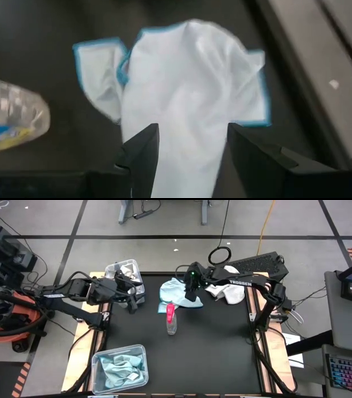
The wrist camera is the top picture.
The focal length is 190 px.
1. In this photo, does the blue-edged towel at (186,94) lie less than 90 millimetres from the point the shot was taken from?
No
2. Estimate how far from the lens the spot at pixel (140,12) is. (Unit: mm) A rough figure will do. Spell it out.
Two hundred eighty-four millimetres
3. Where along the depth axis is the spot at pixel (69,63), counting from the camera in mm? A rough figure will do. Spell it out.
Two hundred fifty-six millimetres
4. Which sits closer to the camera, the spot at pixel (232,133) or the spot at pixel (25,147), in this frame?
The spot at pixel (232,133)
